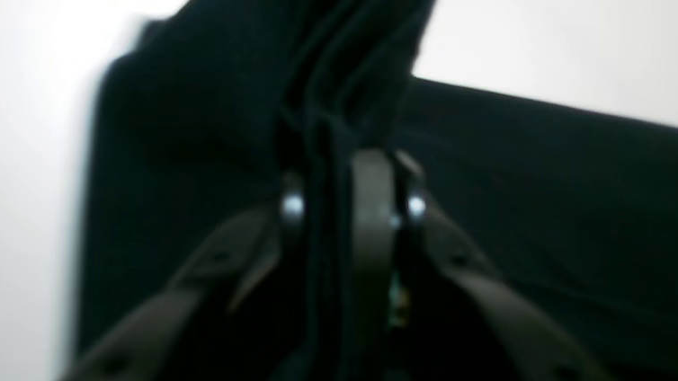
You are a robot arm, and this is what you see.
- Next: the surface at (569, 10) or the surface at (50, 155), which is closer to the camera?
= surface at (50, 155)
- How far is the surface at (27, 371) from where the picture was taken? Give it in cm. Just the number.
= 15.8
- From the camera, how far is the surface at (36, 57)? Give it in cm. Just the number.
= 18.0
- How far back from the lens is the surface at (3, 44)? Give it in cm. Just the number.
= 17.7
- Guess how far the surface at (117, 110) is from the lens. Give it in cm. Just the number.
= 17.8
